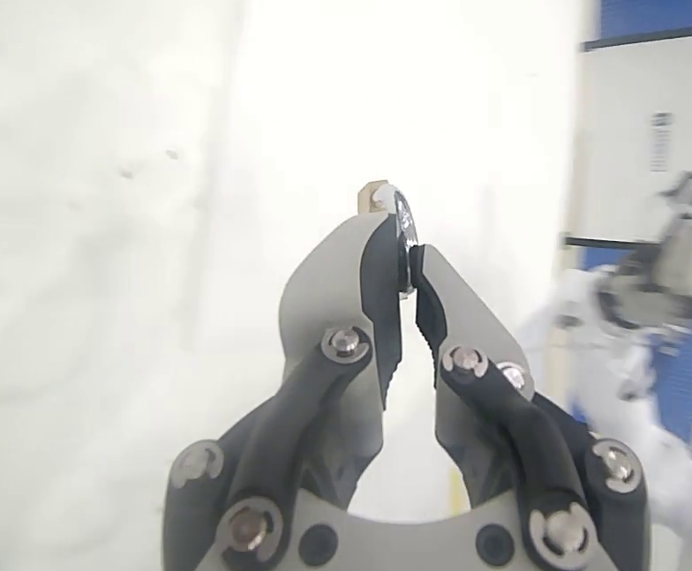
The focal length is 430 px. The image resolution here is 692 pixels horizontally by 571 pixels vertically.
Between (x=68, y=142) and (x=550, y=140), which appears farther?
(x=550, y=140)

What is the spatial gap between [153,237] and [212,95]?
79 mm

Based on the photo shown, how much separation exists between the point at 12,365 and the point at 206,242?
9.7 centimetres

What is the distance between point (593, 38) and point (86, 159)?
11.570 ft

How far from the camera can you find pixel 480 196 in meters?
0.482

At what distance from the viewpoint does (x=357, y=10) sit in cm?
28.5

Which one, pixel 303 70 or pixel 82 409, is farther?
pixel 303 70

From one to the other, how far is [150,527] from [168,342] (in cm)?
10.3

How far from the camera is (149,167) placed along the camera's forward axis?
0.689 feet

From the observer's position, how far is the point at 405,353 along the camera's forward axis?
1.371ft

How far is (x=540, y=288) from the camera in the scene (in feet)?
2.465

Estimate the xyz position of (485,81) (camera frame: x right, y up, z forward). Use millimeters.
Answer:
(157, 232, 448)

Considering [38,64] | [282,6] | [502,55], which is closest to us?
[38,64]

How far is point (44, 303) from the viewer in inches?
7.54

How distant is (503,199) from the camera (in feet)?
1.769

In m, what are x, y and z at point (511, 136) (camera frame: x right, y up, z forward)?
(0.219, 0.199, 0.528)

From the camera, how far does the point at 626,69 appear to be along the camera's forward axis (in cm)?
254.5

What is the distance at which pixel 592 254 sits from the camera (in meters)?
3.021

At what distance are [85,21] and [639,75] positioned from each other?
340.4 cm

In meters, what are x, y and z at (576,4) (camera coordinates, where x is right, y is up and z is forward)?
(0.401, 0.496, 0.649)

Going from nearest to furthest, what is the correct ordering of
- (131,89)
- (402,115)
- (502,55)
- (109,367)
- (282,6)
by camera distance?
(131,89), (109,367), (282,6), (402,115), (502,55)

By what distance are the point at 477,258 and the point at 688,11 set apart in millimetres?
3138
